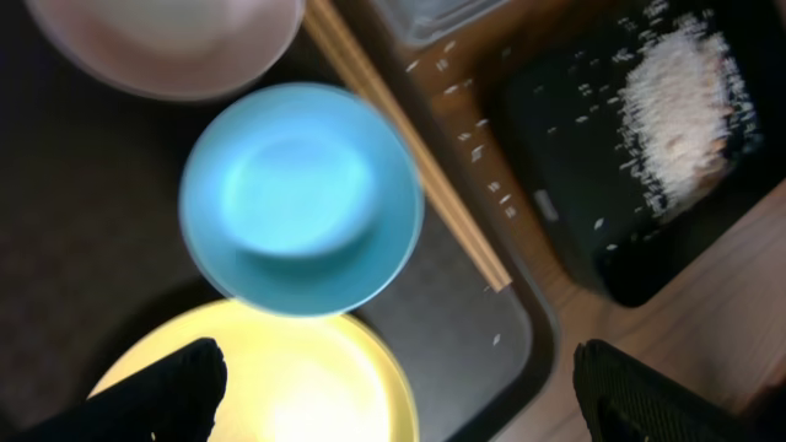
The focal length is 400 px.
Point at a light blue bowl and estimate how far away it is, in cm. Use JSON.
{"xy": [301, 195], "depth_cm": 24.6}
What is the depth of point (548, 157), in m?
0.301
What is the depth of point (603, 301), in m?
0.315
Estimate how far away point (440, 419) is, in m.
0.272
